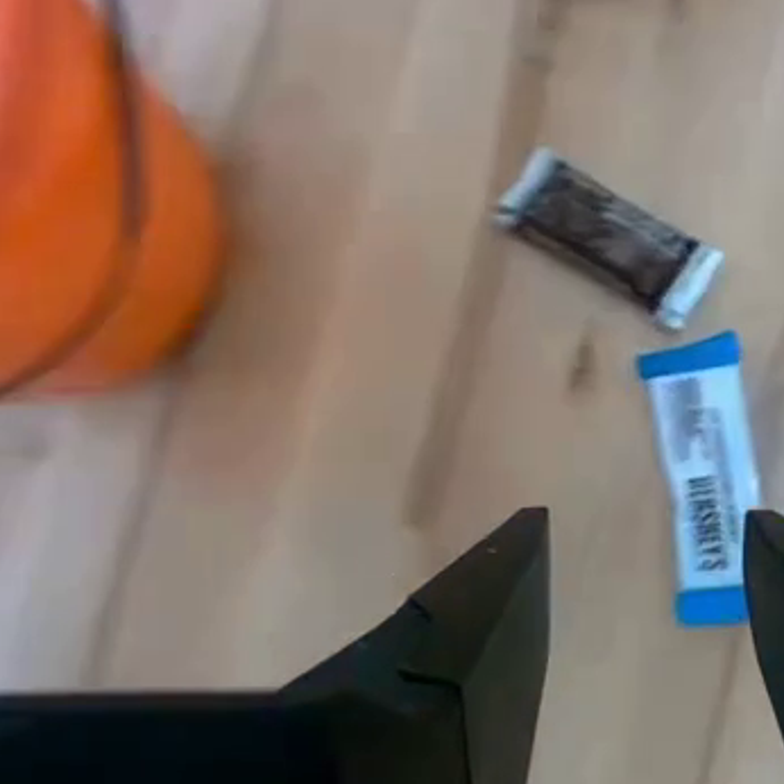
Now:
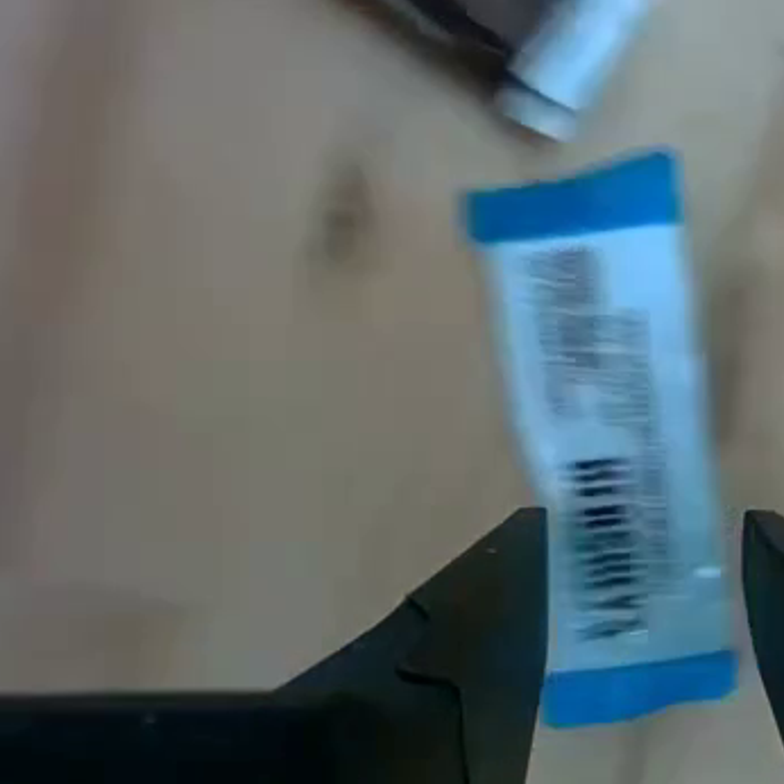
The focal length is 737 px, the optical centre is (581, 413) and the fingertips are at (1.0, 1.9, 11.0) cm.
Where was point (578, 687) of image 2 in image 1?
[700, 600]
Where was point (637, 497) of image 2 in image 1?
[719, 495]
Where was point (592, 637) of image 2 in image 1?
[702, 569]
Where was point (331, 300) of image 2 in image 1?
[574, 407]
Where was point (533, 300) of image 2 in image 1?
[668, 403]
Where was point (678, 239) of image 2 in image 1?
[738, 370]
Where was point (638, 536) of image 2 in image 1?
[722, 514]
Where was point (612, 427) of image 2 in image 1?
[707, 461]
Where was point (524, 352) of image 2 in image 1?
[664, 428]
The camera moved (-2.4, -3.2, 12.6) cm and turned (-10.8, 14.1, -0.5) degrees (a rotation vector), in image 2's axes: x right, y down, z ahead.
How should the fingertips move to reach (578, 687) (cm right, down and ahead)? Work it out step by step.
Match in image 1: (700, 600)
Lens distortion: small
Corrected for the turn = (700, 600) rotated by (10.8, -14.1, 0.5) degrees = (515, 456)
Shift in y = 456 - 687 = -231 px
Pixels from centre = 456 - 413 = 43 px
Depth = (focal length * move down - pixels from centre * move ahead) / shift = (737 * (-3.2) - 43 * 12.6) / (-231) = (-2358.4 - 541.8) / (-231) = -2900.2 / (-231) = 12.6 cm
Right of the camera = (x - centre x) * depth / focal length = (578 - 581) * 12.6 / 737 = -0.1 cm
Down from the camera = (y - centre y) * depth / focal length = (687 - 413) * 12.6 / 737 = 4.7 cm
From the fingertips = (right, down, depth) - fingertips = (-0.1, 4.7, 12.6) - (1.0, 1.9, 11.0) = (-1.1, 2.8, 1.6) cm
If I closed now, would that point be between the fingertips? no
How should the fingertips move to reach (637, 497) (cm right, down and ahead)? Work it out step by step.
Match in image 1: (719, 495)
Lens distortion: small
Corrected for the turn = (719, 495) rotated by (10.8, -14.1, 0.5) degrees = (535, 355)
Shift in y = 355 - 497 = -142 px
Pixels from centre = 355 - 413 = -58 px
Depth = (focal length * move down - pixels from centre * move ahead) / shift = (737 * (-3.2) - (-58) * 12.6) / (-142) = (-2358.4 - (-730.8)) / (-142) = -1627.6 / (-142) = 11.5 cm
Right of the camera = (x - centre x) * depth / focal length = (637 - 581) * 11.5 / 737 = 0.9 cm
Down from the camera = (y - centre y) * depth / focal length = (497 - 413) * 11.5 / 737 = 1.3 cm
From the fingertips = (right, down, depth) - fingertips = (0.9, 1.3, 11.5) - (1.0, 1.9, 11.0) = (-0.1, -0.6, 0.5) cm
If I closed now, would that point be between the fingertips? maybe
